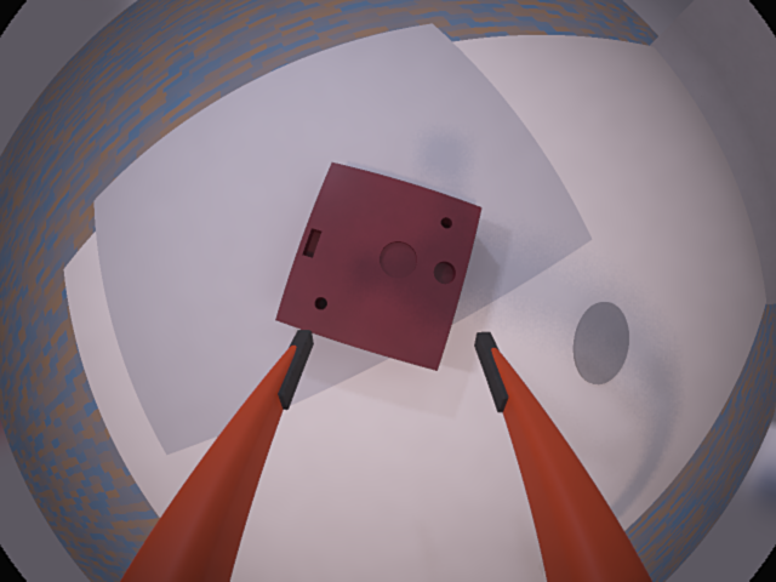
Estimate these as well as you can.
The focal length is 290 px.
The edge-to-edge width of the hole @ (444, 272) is 19 millimeters.
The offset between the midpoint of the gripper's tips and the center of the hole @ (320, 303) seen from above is 56 millimeters.
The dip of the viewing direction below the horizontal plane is 85 deg.
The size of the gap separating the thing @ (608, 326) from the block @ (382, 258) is 164 millimeters.
